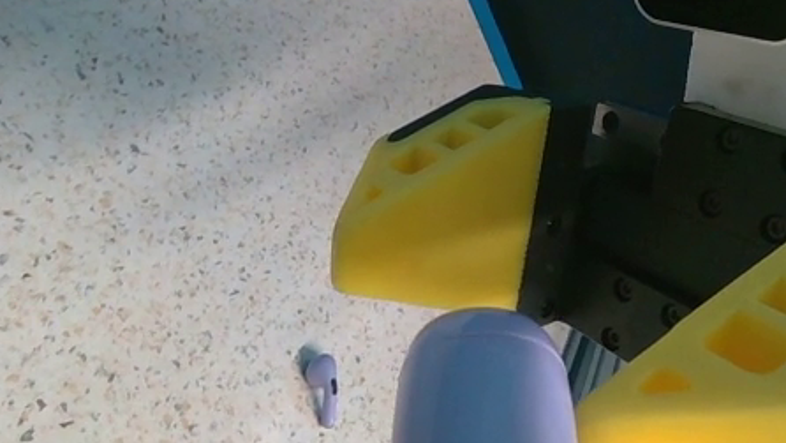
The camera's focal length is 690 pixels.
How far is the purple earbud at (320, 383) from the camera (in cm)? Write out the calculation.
Physical size: about 3.2 cm
Opposite edges: (318, 356), (325, 426)
Size in the image = sqrt((325 - 318)^2 + (426 - 356)^2) = 70 px
Distance from the camera = focal length * physical size / size in the image = 690 * 3.2 / 70 = 31.5 cm
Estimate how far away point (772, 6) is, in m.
0.13
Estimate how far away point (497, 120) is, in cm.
16.6
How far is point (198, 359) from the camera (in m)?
0.26
